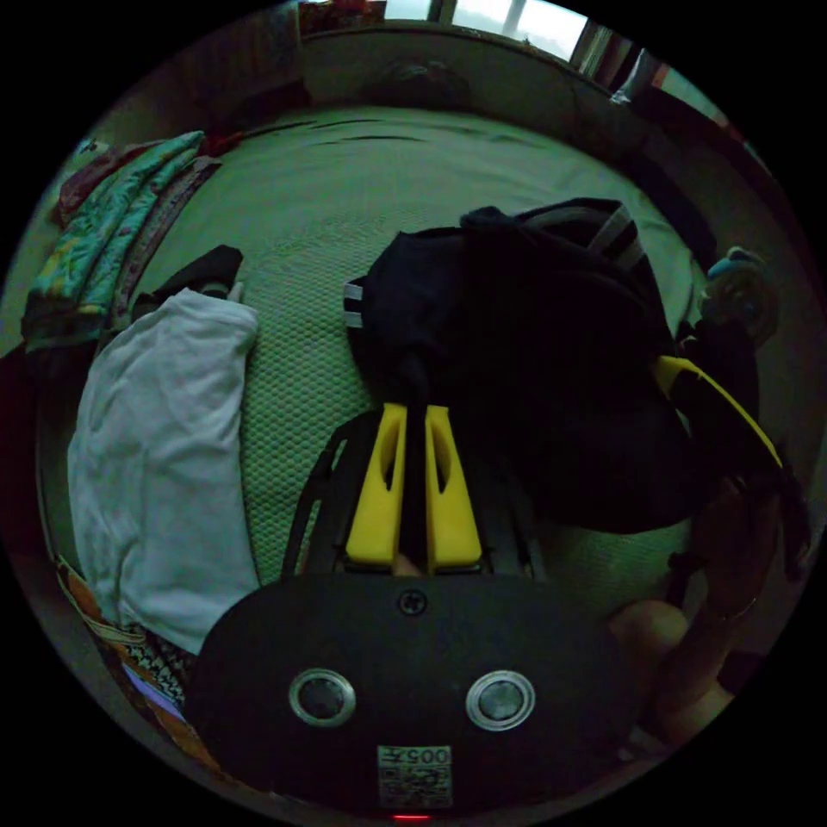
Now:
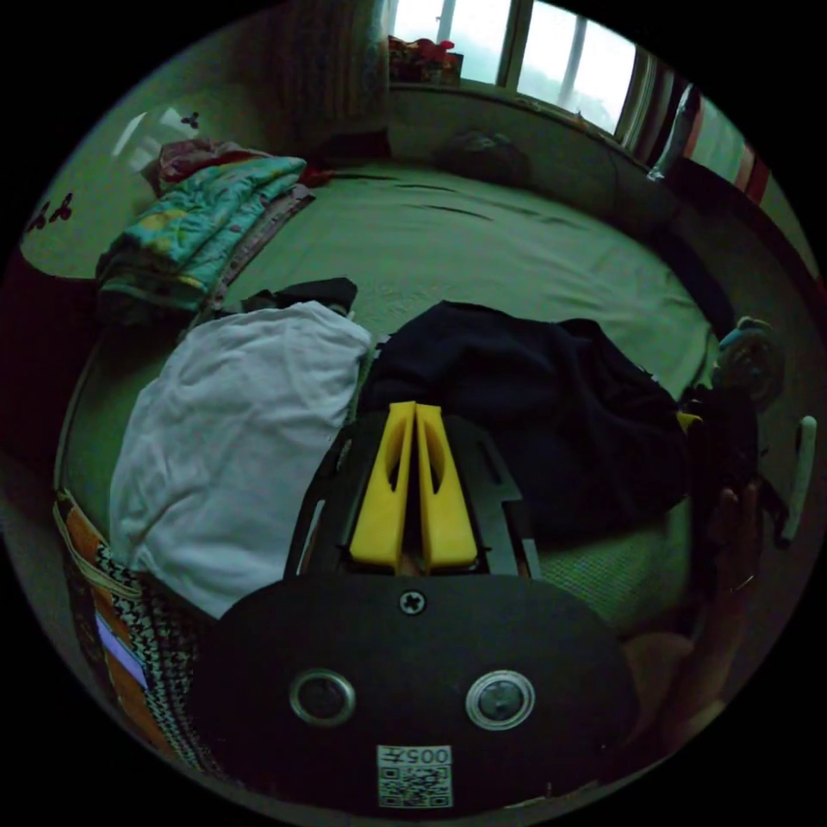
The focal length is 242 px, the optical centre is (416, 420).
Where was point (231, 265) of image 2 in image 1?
[130, 270]
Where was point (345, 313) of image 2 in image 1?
[226, 290]
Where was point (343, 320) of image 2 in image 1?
[217, 304]
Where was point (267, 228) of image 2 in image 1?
[165, 215]
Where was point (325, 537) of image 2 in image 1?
on the gripper
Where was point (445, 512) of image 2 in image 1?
moved
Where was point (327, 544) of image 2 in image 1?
on the gripper
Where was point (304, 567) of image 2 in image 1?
on the gripper
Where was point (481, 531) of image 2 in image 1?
on the gripper
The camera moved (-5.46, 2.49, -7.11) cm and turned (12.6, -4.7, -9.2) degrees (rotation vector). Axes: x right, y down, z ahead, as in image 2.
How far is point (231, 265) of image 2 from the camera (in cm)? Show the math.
Same point in image 1: (130, 270)
Lens distortion: too large to triangulate
Estimated depth ~ 32.0 cm
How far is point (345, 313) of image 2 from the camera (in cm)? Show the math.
Same point in image 1: (226, 290)
Lens distortion: too large to triangulate
Estimated depth ~ 26.9 cm
